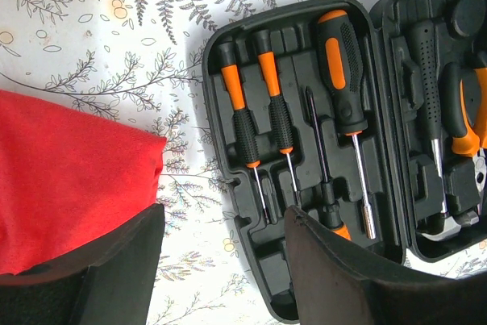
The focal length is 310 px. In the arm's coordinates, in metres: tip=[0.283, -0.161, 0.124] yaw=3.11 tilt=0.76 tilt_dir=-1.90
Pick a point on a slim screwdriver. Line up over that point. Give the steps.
Slim screwdriver: at (280, 114)
Spot straight below the gripper: (188, 173)
Error right in the image: about 0.068 m
Error up in the image: about 0.047 m
Image right, in the arm's axes = (cos(yaw), sin(yaw)) = (cos(3.11), sin(3.11)) = (-1.000, 0.032)
Image up, in the arm's axes = (-sin(yaw), cos(yaw)) = (-0.032, -1.000)
Move = error right * image right + error up * image up = 0.068 * (-1.000, 0.032) + 0.047 * (-0.032, -1.000) = (-0.070, -0.045) m
Target = tip + move = (0.283, -0.161) + (-0.070, -0.045) = (0.213, -0.206) m
Distance to move = sqrt((-0.070)^2 + (-0.045)^2) = 0.083 m
Already lined up (within 0.02 m)? 0.083 >= 0.02, so no
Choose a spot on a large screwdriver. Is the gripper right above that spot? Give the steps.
Large screwdriver: at (339, 50)
Spot straight below the gripper: (188, 173)
Error right in the image: about 0.111 m
Error up in the image: about 0.096 m
Image right, in the arm's axes = (cos(yaw), sin(yaw)) = (cos(3.11), sin(3.11)) = (-1.000, 0.032)
Image up, in the arm's axes = (-sin(yaw), cos(yaw)) = (-0.032, -1.000)
Move = error right * image right + error up * image up = 0.111 * (-1.000, 0.032) + 0.096 * (-0.032, -1.000) = (-0.114, -0.092) m
Target = tip + move = (0.283, -0.161) + (-0.114, -0.092) = (0.169, -0.253) m
Distance to move = sqrt((-0.114)^2 + (-0.092)^2) = 0.146 m
Lined up (within 0.02 m)? 0.146 >= 0.02, so no
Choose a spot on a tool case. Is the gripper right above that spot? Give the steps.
Tool case: at (405, 187)
Spot straight below the gripper: (188, 173)
Error right in the image: about 0.189 m
Error up in the image: about -0.016 m
Image right, in the arm's axes = (cos(yaw), sin(yaw)) = (cos(3.11), sin(3.11)) = (-1.000, 0.032)
Image up, in the arm's axes = (-sin(yaw), cos(yaw)) = (-0.032, -1.000)
Move = error right * image right + error up * image up = 0.189 * (-1.000, 0.032) + (-0.016) * (-0.032, -1.000) = (-0.188, 0.022) m
Target = tip + move = (0.283, -0.161) + (-0.188, 0.022) = (0.095, -0.139) m
Distance to move = sqrt((-0.188)^2 + 0.022^2) = 0.189 m
Lined up (within 0.02 m)? 0.189 >= 0.02, so no
